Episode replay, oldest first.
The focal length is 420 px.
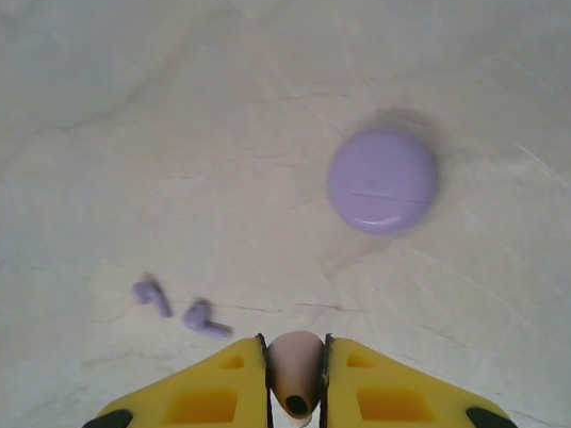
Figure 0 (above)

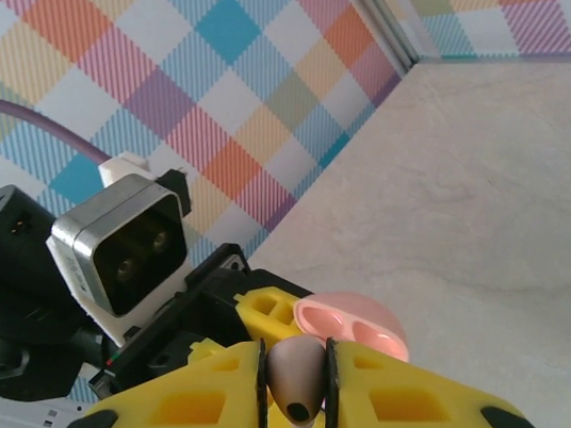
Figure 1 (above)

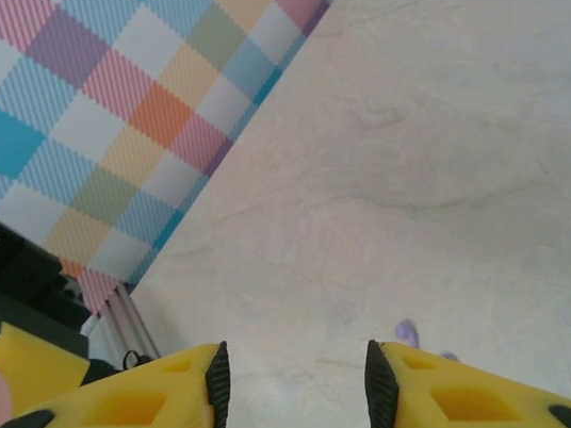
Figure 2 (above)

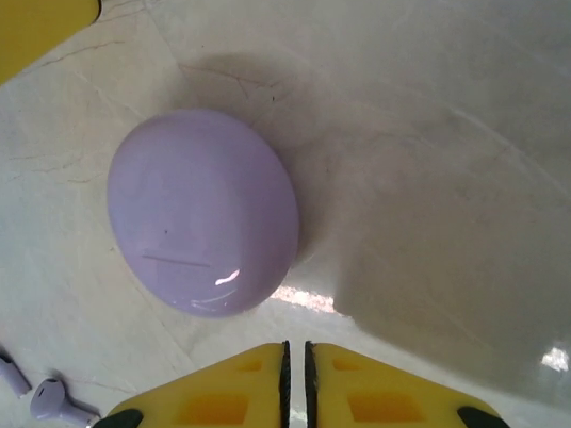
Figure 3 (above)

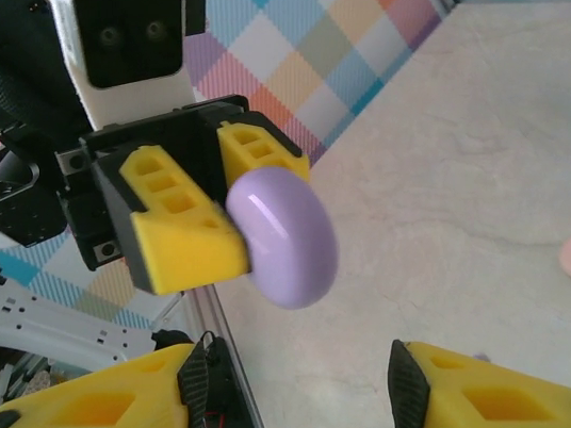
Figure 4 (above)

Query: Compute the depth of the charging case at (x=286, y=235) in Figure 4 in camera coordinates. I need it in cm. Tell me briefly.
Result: 12.6 cm.
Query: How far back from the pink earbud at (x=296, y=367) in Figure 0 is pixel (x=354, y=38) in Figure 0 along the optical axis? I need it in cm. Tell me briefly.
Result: About 12.7 cm.
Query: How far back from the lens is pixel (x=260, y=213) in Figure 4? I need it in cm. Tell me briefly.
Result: Maybe 13.0 cm.
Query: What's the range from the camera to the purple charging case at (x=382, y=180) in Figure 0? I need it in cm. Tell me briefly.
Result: Somewhere near 18.2 cm.
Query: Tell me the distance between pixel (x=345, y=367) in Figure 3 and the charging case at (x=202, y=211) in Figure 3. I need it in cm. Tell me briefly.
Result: Roughly 4.1 cm.
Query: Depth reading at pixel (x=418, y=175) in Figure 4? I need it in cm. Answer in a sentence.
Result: The depth is 59.5 cm.
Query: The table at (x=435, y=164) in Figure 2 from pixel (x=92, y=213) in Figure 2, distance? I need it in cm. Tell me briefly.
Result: roughly 57.9 cm
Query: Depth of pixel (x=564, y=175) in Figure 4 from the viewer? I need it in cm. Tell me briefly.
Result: About 44.2 cm from the camera.
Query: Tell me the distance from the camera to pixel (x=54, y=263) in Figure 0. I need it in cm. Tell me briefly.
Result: Somewhere near 34.9 cm.
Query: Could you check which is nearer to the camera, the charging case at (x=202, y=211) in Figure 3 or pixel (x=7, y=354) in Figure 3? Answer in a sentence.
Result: The charging case at (x=202, y=211) in Figure 3 is in front.
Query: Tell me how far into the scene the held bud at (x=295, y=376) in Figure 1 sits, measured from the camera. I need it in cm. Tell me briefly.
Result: Around 8.0 cm.
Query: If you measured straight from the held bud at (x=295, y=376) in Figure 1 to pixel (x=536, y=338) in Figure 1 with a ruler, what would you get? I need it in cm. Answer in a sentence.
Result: It's about 39.4 cm.
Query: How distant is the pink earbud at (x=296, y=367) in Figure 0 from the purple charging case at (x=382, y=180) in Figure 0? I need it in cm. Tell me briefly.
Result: Around 11.6 cm.
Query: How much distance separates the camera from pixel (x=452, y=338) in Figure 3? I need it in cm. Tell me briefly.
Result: Roughly 9.0 cm from the viewpoint.
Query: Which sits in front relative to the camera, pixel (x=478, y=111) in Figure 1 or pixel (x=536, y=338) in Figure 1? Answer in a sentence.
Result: Pixel (x=536, y=338) in Figure 1 is closer.
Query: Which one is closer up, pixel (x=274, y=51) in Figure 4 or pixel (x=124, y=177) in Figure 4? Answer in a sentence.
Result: The closer one is pixel (x=124, y=177) in Figure 4.
